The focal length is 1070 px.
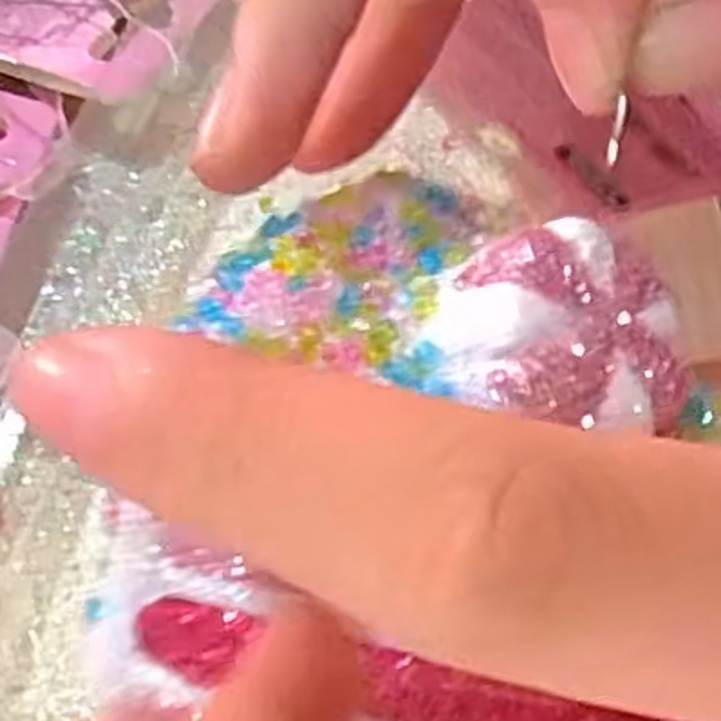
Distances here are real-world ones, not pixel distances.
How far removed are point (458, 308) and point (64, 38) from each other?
118 mm

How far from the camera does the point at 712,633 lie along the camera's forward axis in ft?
0.242

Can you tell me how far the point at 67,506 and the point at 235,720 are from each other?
91 millimetres

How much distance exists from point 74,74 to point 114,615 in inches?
3.66

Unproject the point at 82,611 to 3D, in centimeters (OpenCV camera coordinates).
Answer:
(-4.0, 3.6, 16.2)

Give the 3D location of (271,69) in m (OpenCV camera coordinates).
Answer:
(-0.010, -0.032, 0.117)

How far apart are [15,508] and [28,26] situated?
0.086 m

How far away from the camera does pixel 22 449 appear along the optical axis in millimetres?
173

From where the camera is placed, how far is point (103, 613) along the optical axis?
0.162 meters

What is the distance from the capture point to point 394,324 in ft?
0.362

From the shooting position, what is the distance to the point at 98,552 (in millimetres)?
166

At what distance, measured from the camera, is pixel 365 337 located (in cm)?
10.9

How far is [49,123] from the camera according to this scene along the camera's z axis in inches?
7.42

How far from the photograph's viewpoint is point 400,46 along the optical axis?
13.9cm

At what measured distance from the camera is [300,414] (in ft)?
0.263

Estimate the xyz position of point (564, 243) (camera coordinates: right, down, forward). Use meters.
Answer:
(0.021, -0.012, 0.107)
